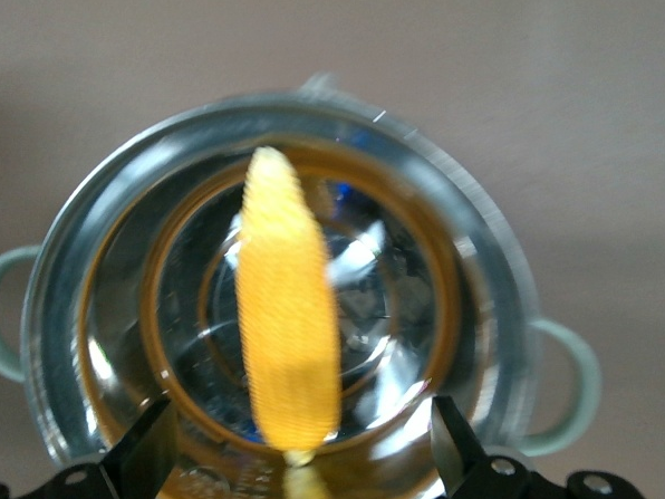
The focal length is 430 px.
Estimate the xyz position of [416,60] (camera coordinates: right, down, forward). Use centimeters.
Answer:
(6.0, -13.4, 30.4)

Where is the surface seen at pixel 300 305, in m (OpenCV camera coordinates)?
(-0.015, 0.026, 0.204)

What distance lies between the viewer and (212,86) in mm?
312

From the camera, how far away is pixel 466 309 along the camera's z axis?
226 millimetres

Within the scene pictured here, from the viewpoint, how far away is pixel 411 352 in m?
0.262

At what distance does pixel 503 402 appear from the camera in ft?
0.684

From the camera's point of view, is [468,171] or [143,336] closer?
[143,336]

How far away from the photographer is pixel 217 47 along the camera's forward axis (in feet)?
1.014

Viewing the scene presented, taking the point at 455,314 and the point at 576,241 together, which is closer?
the point at 455,314

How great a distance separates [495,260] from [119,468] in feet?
0.564

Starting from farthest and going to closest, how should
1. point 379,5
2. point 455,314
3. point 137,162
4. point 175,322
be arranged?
point 379,5
point 175,322
point 455,314
point 137,162

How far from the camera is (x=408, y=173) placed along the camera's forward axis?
0.689 feet

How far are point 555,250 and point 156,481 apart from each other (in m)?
0.292

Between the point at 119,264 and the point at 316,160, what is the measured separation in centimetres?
11.5

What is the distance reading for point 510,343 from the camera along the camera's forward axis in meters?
0.209

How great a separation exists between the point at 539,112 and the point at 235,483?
0.305 metres

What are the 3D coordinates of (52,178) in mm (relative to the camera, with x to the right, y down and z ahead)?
(-207, -53, 318)

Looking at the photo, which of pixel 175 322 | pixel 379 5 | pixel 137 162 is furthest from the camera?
pixel 379 5

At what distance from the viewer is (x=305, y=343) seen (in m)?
0.208

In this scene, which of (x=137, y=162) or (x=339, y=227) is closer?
(x=137, y=162)

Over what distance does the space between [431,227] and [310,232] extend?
6.6 centimetres

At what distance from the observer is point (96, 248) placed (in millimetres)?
208

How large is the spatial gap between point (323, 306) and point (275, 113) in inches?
3.72
